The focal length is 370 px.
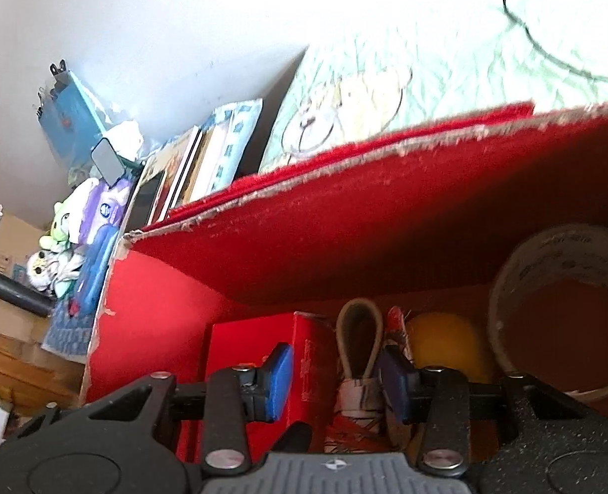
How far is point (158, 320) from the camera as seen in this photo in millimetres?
236

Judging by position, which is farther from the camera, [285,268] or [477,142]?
[285,268]

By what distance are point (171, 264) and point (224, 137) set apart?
1.037ft

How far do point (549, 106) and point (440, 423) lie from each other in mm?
280

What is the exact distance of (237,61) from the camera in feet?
1.836

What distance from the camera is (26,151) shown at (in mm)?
837

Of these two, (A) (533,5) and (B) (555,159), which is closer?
(B) (555,159)

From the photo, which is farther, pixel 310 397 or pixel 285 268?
pixel 285 268

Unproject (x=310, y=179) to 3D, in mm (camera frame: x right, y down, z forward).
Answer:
(3, -26, 144)

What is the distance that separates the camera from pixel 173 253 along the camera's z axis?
0.228m

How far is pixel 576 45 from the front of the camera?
0.239 metres

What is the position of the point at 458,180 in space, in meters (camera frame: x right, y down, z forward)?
(0.058, -0.026, 0.131)

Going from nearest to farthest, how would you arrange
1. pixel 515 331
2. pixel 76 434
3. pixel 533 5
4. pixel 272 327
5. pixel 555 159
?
pixel 76 434 → pixel 555 159 → pixel 515 331 → pixel 272 327 → pixel 533 5

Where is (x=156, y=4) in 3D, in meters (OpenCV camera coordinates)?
(-0.244, -0.385, 0.466)

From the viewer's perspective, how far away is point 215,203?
0.178 m

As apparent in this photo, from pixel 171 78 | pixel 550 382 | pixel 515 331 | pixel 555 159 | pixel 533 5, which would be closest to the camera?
pixel 555 159

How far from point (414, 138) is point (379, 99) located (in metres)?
0.256

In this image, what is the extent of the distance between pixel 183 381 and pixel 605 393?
0.250 m

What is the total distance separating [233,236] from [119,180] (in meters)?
0.560

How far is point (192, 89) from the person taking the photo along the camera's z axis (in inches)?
24.57

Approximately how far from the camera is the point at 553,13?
27.1 centimetres

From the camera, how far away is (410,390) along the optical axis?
3.45 inches

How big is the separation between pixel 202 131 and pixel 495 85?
1.396 feet
